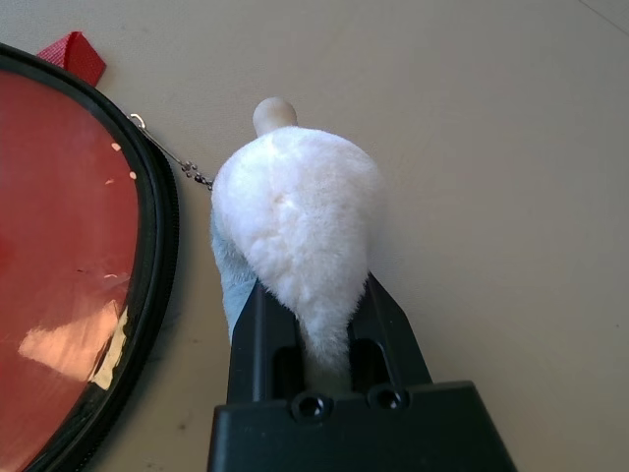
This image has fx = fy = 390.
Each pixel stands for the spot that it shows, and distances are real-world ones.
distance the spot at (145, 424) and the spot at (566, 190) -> around 0.259 meters
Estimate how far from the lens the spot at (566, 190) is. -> around 0.234 meters
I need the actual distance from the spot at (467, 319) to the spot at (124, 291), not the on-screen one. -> around 0.164 meters
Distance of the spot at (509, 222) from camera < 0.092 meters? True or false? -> false
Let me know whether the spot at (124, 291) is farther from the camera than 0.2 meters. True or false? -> false
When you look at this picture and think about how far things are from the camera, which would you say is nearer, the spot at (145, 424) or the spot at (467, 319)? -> the spot at (145, 424)
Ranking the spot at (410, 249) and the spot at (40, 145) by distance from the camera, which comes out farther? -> the spot at (410, 249)
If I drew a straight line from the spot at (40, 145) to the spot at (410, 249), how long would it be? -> around 0.179 meters
